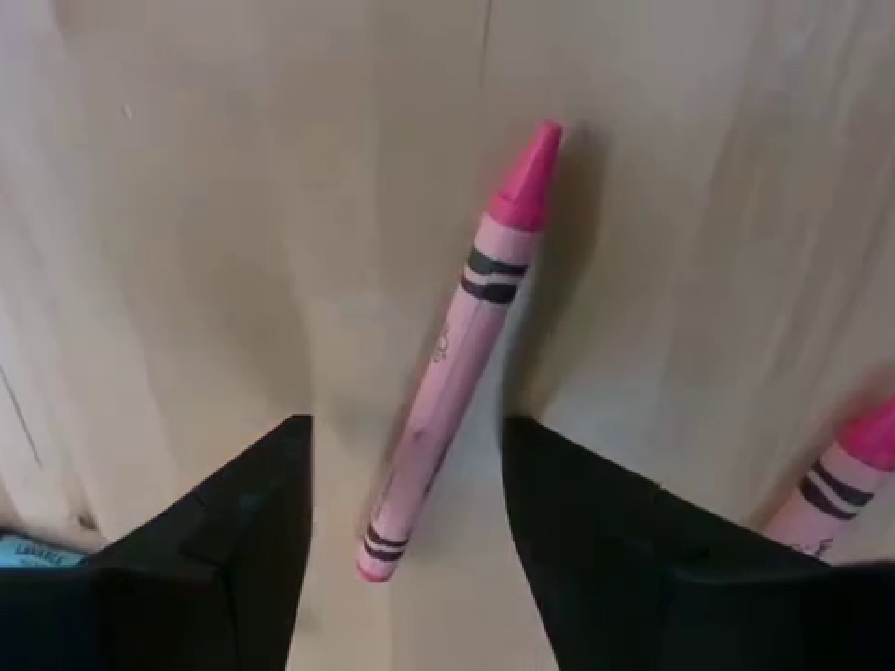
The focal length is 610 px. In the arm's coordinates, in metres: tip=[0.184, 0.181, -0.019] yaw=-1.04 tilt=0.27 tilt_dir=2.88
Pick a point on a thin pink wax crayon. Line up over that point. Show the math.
Thin pink wax crayon: pixel (454, 355)
Going straight down, the gripper lands at: (415, 445)
Offset right in the image ≈ 0.006 m
Offset up in the image ≈ 0.026 m
Image right, in the arm's axes = (cos(yaw), sin(yaw)) = (cos(-1.04), sin(-1.04)) = (0.506, -0.862)
Image up, in the arm's axes = (-sin(yaw), cos(yaw)) = (0.862, 0.506)
Move = offset right × image right + offset up × image up = 0.006 × (0.506, -0.862) + 0.026 × (0.862, 0.506) = (0.025, 0.008) m
Goal = tip + move = (0.184, 0.181) + (0.025, 0.008) = (0.209, 0.189) m
Length of the move = √(0.025² + 0.008²) = 0.026 m
Lined up before the move (within 0.02 m)? 0.026 ≥ 0.02, so no
